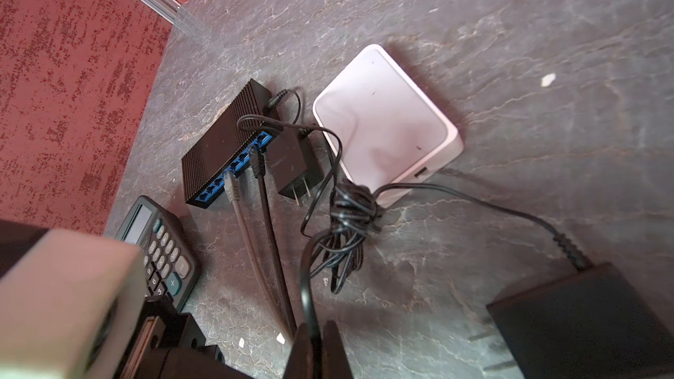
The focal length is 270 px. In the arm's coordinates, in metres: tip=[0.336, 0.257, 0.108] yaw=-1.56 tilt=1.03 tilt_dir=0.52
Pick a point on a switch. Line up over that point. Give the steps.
Switch: pixel (220, 149)
Going straight down, the gripper lands at: (309, 338)
Offset right in the picture ≈ -0.174 m
Offset up in the picture ≈ 0.157 m
Picture right, in the arm's axes = (cos(yaw), sin(yaw)) = (cos(-1.56), sin(-1.56)) = (0.011, -1.000)
Picture up, in the arm's axes = (-sin(yaw), cos(yaw)) = (1.000, 0.011)
Move = offset right × picture right + offset up × picture up = -0.174 × (0.011, -1.000) + 0.157 × (1.000, 0.011) = (0.155, 0.176) m
Target = tip + move = (0.336, 0.257) + (0.155, 0.176) = (0.491, 0.433) m
Distance to move = √(0.155² + 0.176²) = 0.235 m
Lined up already (within 0.02 m)? 0.235 ≥ 0.02, so no
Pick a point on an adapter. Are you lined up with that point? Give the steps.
Adapter: pixel (294, 163)
Going straight down, the gripper lands at: (309, 338)
Offset right in the picture ≈ -0.070 m
Offset up in the picture ≈ 0.110 m
Picture right, in the arm's axes = (cos(yaw), sin(yaw)) = (cos(-1.56), sin(-1.56)) = (0.011, -1.000)
Picture up, in the arm's axes = (-sin(yaw), cos(yaw)) = (1.000, 0.011)
Move = offset right × picture right + offset up × picture up = -0.070 × (0.011, -1.000) + 0.110 × (1.000, 0.011) = (0.109, 0.071) m
Target = tip + move = (0.336, 0.257) + (0.109, 0.071) = (0.445, 0.328) m
Distance to move = √(0.109² + 0.071²) = 0.130 m
Lined up (within 0.02 m)? 0.130 ≥ 0.02, so no
